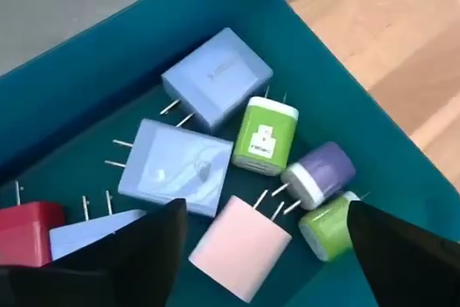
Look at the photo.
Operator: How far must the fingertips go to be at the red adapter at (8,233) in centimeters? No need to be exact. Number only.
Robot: 14
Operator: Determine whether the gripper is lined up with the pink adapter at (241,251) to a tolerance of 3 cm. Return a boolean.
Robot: False
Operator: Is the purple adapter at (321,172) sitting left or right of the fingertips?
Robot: right
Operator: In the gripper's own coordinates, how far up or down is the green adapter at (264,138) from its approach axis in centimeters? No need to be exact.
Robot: up 1
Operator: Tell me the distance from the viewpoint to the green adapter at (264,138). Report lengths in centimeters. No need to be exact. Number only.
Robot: 17
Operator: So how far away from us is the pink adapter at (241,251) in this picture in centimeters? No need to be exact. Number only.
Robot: 16
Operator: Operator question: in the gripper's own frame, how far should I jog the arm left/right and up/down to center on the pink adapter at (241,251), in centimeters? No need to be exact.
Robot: left 1 / down 4
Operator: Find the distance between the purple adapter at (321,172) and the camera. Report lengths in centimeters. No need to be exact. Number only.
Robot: 17
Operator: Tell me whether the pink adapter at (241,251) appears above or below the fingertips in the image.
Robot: Below
